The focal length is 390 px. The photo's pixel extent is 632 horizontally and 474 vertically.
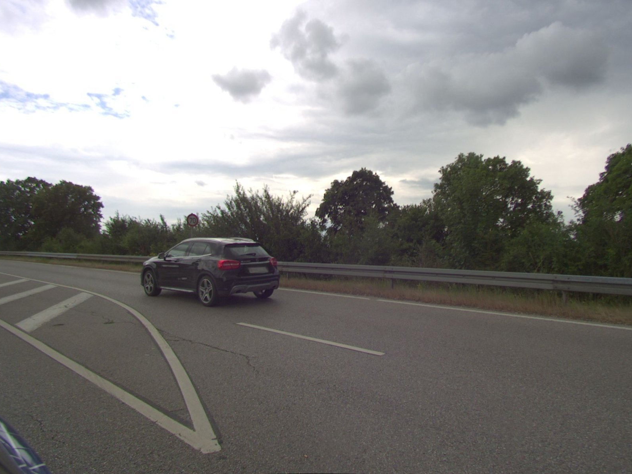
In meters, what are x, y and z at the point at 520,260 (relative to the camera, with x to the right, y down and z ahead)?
(5.12, 0.56, 9.86)

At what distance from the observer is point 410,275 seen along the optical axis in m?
9.97

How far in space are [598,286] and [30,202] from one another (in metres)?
54.9

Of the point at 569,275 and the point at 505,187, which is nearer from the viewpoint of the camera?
the point at 569,275

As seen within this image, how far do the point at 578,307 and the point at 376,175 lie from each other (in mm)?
34012

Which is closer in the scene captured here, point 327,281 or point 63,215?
point 327,281

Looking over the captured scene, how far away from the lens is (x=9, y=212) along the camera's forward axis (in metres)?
48.4

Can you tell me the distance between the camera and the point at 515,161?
29.9 m

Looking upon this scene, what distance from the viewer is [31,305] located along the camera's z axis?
914cm

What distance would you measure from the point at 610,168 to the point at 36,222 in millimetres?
61012

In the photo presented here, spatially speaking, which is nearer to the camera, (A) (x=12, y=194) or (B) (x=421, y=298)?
(B) (x=421, y=298)

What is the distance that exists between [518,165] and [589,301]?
24415 millimetres

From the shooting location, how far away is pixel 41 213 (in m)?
46.5

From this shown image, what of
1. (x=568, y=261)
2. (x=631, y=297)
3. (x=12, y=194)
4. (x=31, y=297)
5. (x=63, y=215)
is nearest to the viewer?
(x=631, y=297)

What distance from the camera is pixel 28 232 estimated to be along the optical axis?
51.9m

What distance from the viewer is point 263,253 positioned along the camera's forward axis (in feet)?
30.8

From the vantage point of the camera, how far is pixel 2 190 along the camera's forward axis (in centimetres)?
4862

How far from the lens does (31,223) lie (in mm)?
49407

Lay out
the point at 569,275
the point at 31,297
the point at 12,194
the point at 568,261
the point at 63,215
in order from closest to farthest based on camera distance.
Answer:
1. the point at 569,275
2. the point at 568,261
3. the point at 31,297
4. the point at 63,215
5. the point at 12,194

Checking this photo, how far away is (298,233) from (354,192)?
24.6 metres

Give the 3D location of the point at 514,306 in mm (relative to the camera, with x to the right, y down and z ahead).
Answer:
(3998, 1351, 7903)

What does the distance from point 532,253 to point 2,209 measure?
59.9 meters

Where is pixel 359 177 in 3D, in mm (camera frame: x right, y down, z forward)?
(4349, -5837, 39403)
